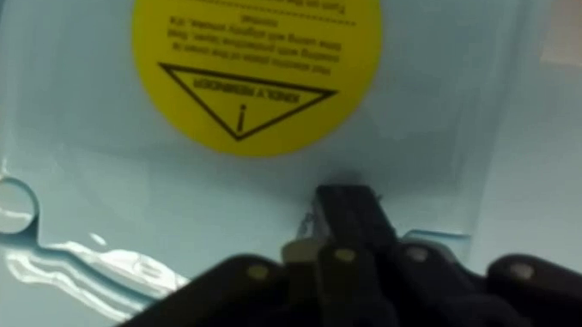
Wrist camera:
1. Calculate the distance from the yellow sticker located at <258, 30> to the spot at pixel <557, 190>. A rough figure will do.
10cm
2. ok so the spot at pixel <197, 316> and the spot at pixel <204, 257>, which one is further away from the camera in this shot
the spot at pixel <204, 257>
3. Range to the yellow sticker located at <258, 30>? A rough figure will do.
16cm
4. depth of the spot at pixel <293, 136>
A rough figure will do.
17cm
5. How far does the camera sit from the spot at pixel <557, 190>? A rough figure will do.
19cm
